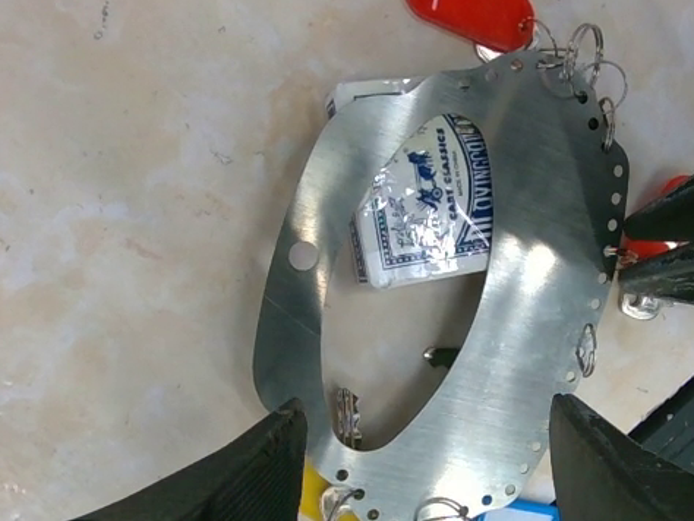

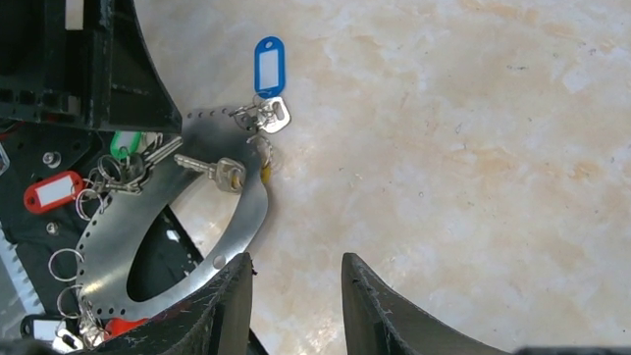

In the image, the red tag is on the left.
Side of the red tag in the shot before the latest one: right.
